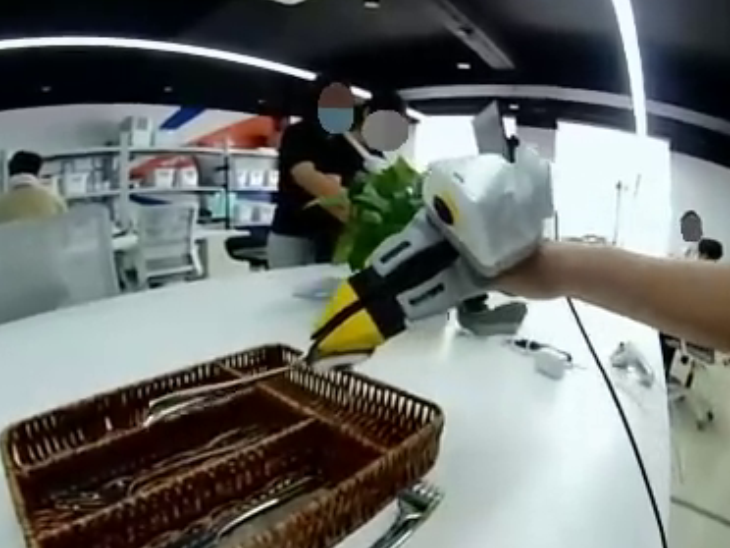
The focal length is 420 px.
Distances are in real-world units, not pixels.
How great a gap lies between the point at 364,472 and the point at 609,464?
31.5 centimetres

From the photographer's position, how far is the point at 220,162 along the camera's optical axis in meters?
4.568

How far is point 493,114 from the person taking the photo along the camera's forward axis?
1.950m

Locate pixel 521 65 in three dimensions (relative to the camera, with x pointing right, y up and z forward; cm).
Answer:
(184.2, 246.6, 412.5)

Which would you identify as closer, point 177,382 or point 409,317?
point 409,317

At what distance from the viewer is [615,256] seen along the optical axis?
29.5 cm

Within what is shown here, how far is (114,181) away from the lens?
3.868 metres

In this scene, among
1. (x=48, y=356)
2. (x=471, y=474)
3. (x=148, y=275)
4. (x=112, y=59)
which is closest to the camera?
(x=471, y=474)

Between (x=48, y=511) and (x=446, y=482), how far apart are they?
1.143 ft

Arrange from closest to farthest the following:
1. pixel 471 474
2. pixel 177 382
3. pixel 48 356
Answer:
pixel 471 474, pixel 177 382, pixel 48 356

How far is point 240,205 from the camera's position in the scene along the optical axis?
487.5 centimetres

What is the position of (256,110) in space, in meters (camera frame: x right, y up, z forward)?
(-1.238, 2.069, 4.743)

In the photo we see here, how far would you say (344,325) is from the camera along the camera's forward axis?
0.306 meters

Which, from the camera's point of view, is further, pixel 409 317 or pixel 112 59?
pixel 112 59

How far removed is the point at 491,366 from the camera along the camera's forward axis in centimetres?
64.3

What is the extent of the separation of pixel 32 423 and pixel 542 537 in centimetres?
46.5

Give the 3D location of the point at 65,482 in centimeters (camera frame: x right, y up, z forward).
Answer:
(-23.6, -15.5, 23.3)

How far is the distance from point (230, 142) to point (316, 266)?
399.0cm

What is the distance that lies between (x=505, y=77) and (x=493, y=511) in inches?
203.28

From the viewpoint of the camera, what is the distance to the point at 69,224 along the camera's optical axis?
98.2 centimetres

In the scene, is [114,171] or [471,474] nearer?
[471,474]

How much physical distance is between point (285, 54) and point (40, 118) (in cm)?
271.2

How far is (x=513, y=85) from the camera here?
14.629 feet
